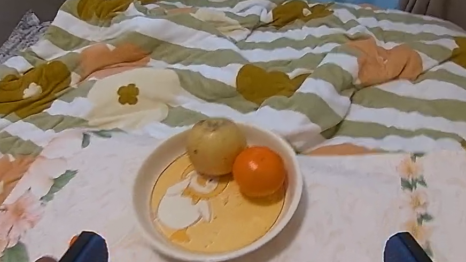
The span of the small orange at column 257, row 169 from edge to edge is 6 cm.
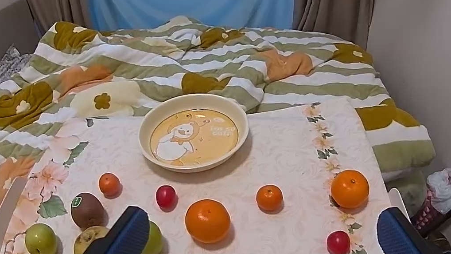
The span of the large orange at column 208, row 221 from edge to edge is 6 cm.
